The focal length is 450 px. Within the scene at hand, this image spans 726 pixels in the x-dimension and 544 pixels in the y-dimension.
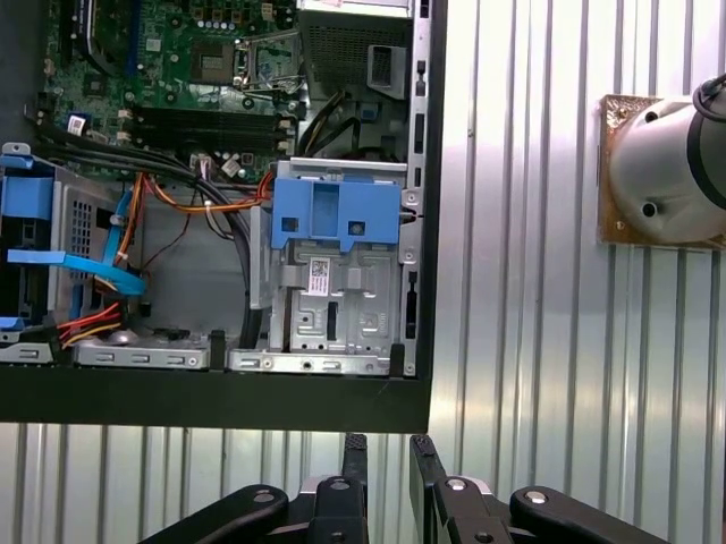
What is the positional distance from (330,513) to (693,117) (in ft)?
1.506

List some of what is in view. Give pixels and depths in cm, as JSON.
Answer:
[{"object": "green circuit board", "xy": [171, 47], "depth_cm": 43.3}, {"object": "ribbed table", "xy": [522, 341], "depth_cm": 47.3}, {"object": "computer case", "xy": [228, 399], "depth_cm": 28.1}]

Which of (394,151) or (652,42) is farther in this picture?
(652,42)

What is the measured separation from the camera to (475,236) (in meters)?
0.471

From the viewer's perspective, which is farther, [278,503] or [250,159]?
[250,159]

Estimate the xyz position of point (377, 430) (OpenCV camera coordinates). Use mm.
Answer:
(9, 98, 286)

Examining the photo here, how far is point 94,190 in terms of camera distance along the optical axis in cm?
35.0

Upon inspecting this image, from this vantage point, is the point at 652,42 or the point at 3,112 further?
the point at 652,42

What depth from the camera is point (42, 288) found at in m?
0.297

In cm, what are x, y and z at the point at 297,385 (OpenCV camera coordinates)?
(-4.1, 6.9, 28.4)

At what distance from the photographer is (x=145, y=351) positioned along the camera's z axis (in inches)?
11.11

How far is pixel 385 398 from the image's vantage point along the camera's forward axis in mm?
287

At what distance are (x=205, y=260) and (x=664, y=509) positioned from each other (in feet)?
1.816

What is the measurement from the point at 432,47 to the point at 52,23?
1.248 feet

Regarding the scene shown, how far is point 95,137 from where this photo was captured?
363 millimetres

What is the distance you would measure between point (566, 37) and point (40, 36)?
53.1 cm

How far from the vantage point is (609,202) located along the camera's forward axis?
1.538 feet

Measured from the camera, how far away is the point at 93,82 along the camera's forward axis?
427 mm
